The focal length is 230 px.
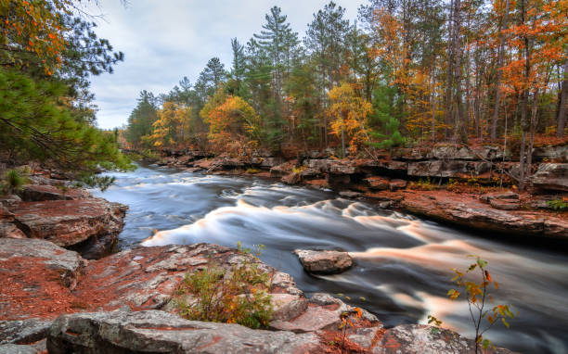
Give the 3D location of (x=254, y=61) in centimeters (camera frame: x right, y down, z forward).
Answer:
(-365, -1443, 2823)

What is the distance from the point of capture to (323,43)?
21.0m

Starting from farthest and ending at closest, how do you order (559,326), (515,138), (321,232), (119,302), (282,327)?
(515,138)
(321,232)
(559,326)
(119,302)
(282,327)

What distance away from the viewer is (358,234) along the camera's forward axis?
883 cm

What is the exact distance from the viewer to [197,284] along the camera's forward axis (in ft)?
12.1

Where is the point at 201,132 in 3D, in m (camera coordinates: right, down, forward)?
(-14.04, -7.69, 38.62)

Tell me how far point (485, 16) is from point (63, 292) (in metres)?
25.8

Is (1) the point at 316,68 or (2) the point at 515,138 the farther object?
(1) the point at 316,68

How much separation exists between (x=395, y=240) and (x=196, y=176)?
68.6 ft

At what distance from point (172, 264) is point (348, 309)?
374 centimetres

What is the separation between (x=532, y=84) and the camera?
333 inches

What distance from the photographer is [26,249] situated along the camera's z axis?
4.22m

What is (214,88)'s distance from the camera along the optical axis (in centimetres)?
3944

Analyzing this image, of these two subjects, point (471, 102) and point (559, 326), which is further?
point (471, 102)

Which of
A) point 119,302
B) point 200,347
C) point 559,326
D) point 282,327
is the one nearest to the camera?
point 200,347

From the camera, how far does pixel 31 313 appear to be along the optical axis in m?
2.66

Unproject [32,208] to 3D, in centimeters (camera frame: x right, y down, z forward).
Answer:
(-683, 84, 612)

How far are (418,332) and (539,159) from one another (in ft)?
40.3

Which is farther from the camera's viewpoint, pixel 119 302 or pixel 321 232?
pixel 321 232

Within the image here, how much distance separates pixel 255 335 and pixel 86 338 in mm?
1442

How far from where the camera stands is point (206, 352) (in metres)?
1.79

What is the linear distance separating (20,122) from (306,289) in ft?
18.9

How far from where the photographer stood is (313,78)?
22750 mm
